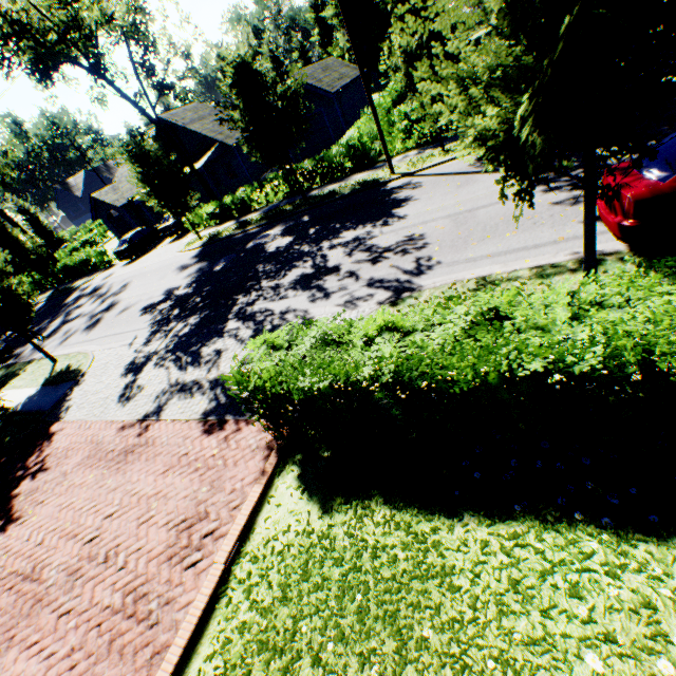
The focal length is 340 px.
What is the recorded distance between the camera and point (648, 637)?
2.61 meters

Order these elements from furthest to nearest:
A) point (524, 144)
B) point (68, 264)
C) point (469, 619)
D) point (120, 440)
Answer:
point (68, 264)
point (120, 440)
point (524, 144)
point (469, 619)

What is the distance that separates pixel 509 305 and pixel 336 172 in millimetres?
17481

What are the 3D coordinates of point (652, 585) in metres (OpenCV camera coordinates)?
(2.57, 2.02, 2.76)

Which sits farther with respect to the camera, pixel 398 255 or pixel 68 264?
pixel 68 264

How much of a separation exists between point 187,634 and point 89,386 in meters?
10.2

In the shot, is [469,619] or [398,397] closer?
[469,619]

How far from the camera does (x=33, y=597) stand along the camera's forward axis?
523cm

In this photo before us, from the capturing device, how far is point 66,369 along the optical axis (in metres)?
13.6

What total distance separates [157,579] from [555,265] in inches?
329

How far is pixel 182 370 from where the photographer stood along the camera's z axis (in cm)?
953

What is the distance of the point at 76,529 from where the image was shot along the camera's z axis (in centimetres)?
613

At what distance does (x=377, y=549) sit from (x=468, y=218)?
28.5 feet

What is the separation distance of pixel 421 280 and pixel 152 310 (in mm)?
12374

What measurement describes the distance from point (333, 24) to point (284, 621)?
77.3m

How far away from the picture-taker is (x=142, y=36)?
52.3 feet

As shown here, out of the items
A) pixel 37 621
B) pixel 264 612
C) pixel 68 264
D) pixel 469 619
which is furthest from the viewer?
pixel 68 264

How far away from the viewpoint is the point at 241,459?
6.04m

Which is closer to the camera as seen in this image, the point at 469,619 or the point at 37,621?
the point at 469,619

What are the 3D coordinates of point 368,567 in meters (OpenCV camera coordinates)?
(0.34, 2.59, 3.81)

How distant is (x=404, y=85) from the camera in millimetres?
12148

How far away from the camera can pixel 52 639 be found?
178 inches

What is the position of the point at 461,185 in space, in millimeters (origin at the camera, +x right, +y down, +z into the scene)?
(4161, -5161, 11430)
